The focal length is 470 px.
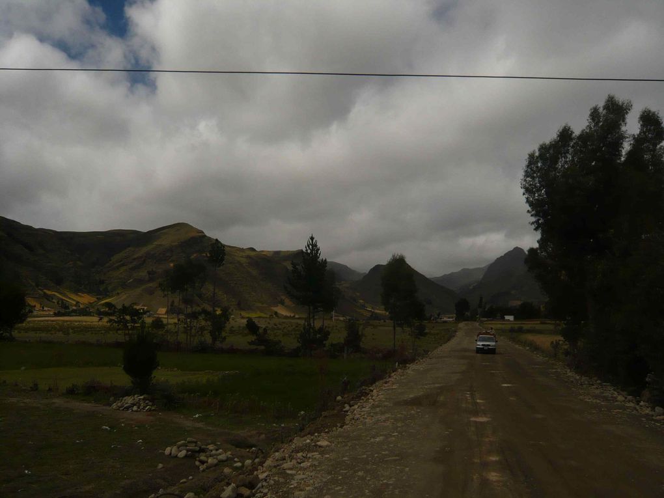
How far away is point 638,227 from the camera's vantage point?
20.9 meters

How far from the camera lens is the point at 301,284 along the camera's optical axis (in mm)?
57844

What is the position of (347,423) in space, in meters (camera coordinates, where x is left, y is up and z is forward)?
(-0.46, -5.08, 13.75)

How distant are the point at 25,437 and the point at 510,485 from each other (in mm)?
16185

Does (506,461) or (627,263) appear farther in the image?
(627,263)

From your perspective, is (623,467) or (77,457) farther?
(77,457)

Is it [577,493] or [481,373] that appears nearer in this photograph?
[577,493]

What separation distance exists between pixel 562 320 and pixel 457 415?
21.6 m

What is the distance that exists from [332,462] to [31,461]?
977 cm

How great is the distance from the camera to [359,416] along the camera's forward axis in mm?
14664

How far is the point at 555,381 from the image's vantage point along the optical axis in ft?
73.3

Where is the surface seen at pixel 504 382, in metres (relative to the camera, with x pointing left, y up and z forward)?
(-7.85, -6.08, 21.55)

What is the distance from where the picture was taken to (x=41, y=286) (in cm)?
7244

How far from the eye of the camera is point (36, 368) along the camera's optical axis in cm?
3756

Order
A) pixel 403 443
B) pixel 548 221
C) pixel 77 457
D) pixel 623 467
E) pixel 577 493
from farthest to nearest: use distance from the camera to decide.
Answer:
pixel 548 221 > pixel 77 457 > pixel 403 443 > pixel 623 467 > pixel 577 493

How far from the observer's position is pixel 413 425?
12.8 m

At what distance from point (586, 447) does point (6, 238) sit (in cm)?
2354

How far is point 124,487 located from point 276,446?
391 centimetres

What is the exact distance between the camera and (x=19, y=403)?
73.5 feet

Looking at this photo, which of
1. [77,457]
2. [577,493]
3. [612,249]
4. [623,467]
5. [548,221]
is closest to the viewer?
[577,493]

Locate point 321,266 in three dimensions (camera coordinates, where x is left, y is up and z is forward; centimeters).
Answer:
(124, -215, 5791)

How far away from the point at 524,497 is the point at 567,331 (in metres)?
27.2

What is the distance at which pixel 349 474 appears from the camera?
8.76 meters
